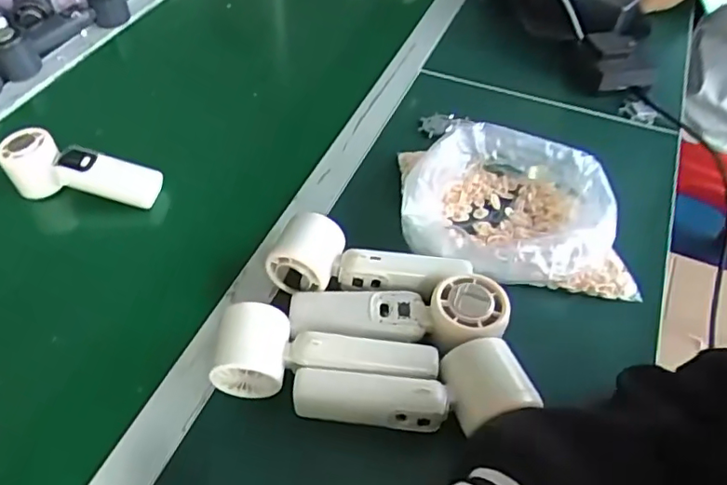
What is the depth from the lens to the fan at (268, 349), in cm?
42.5
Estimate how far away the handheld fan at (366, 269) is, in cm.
47.9
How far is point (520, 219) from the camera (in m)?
0.503
